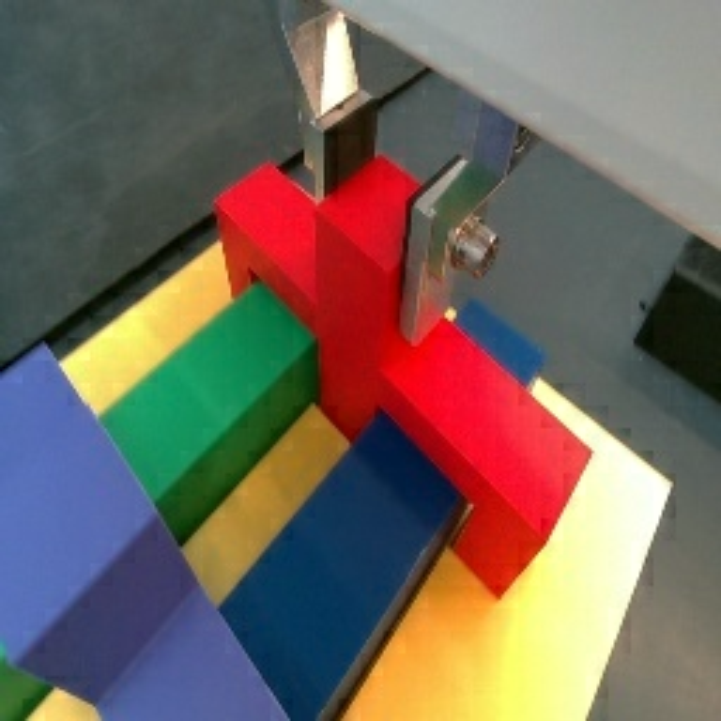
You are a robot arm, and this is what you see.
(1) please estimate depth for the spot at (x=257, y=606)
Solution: 129 mm or so.
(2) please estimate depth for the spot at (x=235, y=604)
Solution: 130 mm or so.
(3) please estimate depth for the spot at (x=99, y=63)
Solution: 292 mm or so.
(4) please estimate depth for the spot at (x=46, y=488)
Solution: 93 mm or so.
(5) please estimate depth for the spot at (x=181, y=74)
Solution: 321 mm or so.
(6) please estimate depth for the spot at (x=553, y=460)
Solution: 134 mm or so.
